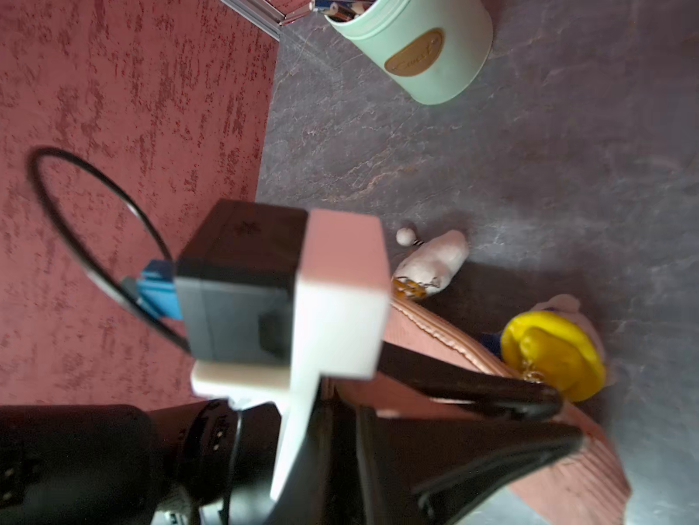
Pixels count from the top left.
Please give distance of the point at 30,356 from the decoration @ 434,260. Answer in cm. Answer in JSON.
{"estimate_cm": 64.2}
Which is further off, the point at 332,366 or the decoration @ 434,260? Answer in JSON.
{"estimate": "decoration @ 434,260"}
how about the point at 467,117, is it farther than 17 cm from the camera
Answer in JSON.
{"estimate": true}
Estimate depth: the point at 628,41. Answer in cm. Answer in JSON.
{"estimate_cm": 24.6}
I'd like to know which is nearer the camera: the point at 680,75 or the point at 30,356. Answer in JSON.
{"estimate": "point at 680,75"}
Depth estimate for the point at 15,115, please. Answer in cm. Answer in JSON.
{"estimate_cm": 38.9}
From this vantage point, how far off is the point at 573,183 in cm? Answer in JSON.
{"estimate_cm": 26.6}
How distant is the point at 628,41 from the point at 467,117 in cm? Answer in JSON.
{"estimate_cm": 13.1}
